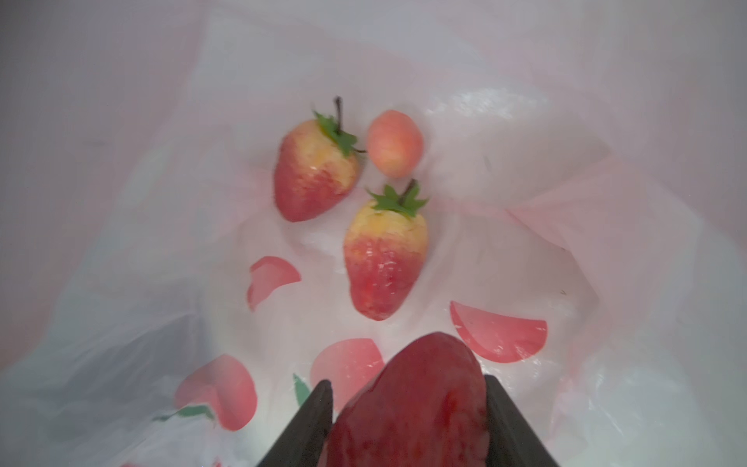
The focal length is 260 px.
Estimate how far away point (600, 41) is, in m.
0.170
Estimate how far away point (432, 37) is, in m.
0.198
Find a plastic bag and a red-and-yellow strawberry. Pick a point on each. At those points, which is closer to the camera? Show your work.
Plastic bag: at (105, 240), depth ~ 27.5 cm
Red-and-yellow strawberry: at (385, 247), depth ~ 16.3 cm
Depths: 16.3 < 27.5
Answer: red-and-yellow strawberry
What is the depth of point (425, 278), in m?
0.180
